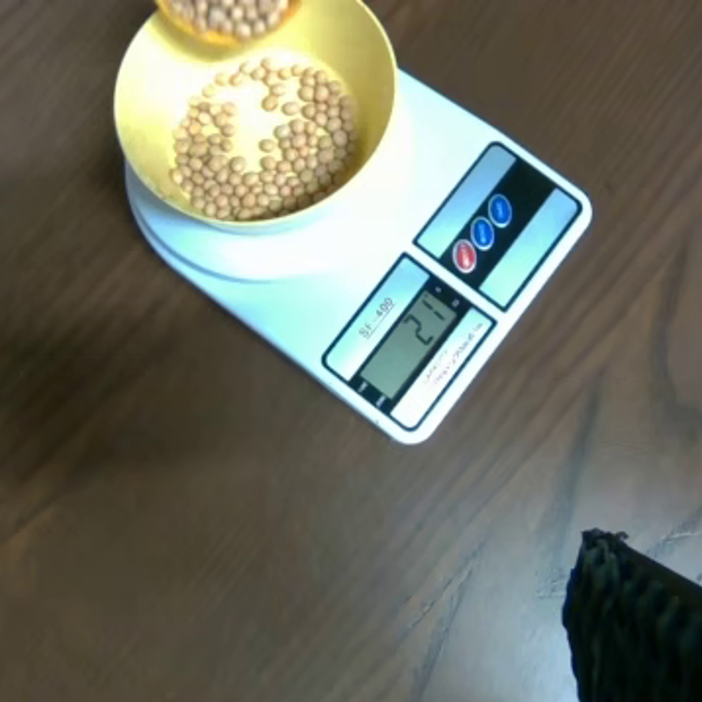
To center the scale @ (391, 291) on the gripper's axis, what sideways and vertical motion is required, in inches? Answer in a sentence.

Move 2.2 inches right and 1.4 inches down.

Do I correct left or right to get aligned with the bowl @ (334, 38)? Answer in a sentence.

I'm going with right.

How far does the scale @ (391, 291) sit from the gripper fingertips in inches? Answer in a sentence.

It's 8.8 inches.

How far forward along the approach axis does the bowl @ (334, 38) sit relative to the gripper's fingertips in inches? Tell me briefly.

Roughly 9.8 inches.

